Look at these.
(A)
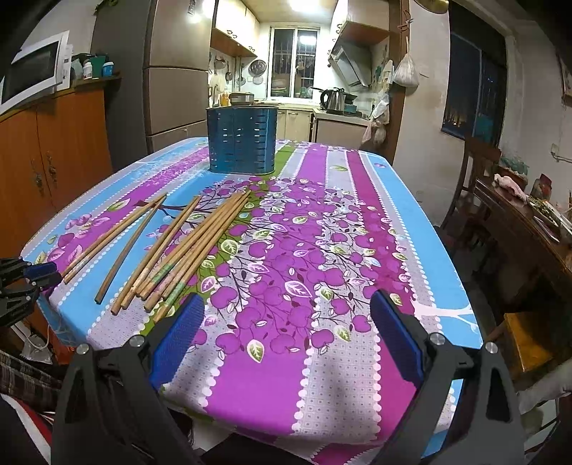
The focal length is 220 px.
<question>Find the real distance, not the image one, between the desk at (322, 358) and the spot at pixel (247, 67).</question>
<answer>386.2 centimetres</answer>
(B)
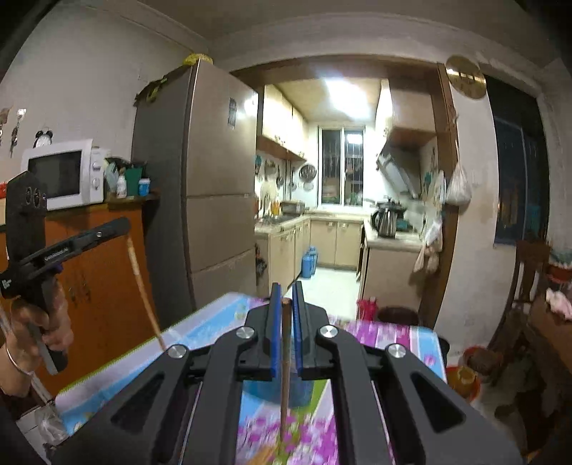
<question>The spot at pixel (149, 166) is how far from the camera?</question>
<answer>96.5 centimetres</answer>
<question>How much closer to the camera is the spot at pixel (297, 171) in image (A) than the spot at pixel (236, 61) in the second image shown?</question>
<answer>86.4 centimetres</answer>
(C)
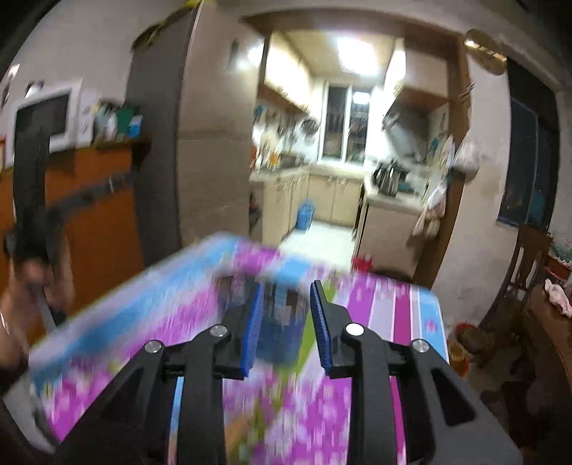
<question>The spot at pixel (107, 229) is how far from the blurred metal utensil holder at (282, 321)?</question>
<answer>93.1 centimetres</answer>
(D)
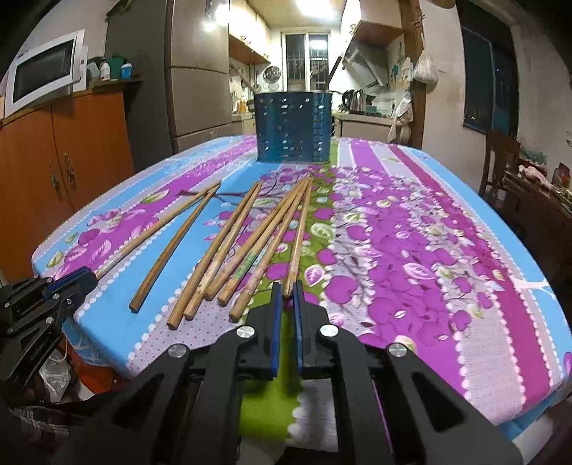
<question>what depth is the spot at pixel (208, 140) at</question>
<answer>106.2 centimetres</answer>
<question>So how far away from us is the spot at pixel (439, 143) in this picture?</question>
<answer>119.7 centimetres</answer>
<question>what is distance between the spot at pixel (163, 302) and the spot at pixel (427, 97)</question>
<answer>170.3 centimetres</answer>
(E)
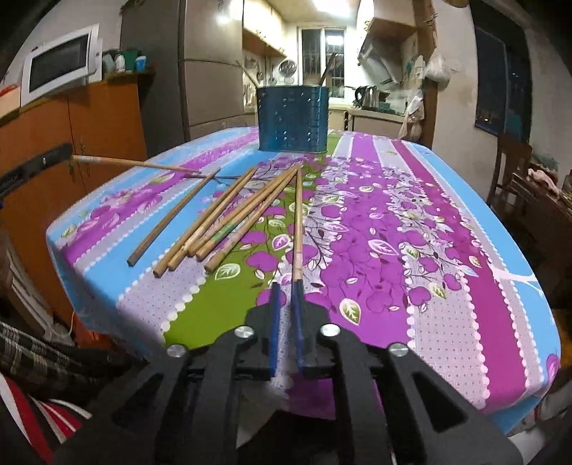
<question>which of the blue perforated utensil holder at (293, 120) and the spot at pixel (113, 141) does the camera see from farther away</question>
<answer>The spot at pixel (113, 141)</answer>
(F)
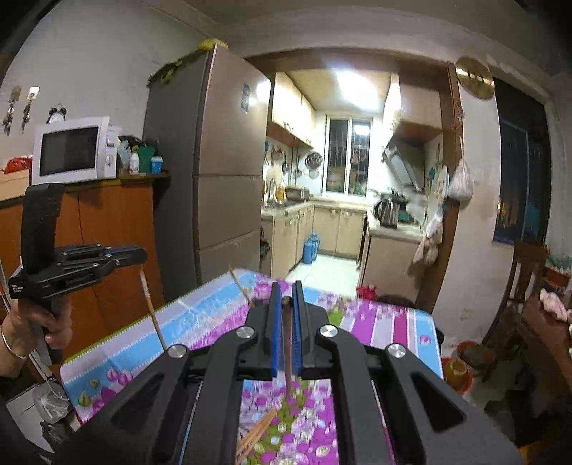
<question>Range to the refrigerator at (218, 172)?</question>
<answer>101.2 centimetres</answer>
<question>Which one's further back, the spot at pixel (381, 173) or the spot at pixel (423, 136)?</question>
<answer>The spot at pixel (381, 173)</answer>
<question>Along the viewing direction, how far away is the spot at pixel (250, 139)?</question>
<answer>118.4 centimetres</answer>
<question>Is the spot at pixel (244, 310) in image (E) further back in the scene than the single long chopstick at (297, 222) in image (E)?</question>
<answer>No</answer>
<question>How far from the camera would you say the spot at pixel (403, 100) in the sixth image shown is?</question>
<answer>128.6 centimetres</answer>
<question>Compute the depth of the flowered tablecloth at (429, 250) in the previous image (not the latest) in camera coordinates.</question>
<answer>17.0 centimetres</answer>
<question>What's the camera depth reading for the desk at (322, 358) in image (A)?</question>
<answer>15.1 centimetres</answer>
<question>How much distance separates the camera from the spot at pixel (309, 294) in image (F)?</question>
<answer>73.5 centimetres</answer>
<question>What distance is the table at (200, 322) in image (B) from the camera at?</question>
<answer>62.9 centimetres</answer>
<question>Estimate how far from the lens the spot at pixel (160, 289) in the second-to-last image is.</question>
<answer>14.1 centimetres</answer>
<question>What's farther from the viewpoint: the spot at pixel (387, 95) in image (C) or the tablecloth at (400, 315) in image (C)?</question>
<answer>The spot at pixel (387, 95) in image (C)</answer>
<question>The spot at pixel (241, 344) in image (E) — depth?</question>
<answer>7.1 centimetres</answer>
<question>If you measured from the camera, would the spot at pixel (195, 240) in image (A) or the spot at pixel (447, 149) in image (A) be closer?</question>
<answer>The spot at pixel (195, 240) in image (A)</answer>
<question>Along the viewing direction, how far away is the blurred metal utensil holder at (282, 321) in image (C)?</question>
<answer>27.7 centimetres</answer>
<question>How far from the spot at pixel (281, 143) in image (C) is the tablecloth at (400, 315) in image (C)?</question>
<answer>314.5 centimetres</answer>
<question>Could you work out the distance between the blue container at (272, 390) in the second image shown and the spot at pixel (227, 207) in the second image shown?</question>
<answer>95.7 centimetres</answer>
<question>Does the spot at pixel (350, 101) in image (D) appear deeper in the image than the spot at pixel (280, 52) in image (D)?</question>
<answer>No</answer>
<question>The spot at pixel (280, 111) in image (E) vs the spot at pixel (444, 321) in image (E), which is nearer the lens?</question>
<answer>The spot at pixel (444, 321) in image (E)</answer>
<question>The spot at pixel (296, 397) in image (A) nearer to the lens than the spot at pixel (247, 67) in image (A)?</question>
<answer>Yes</answer>
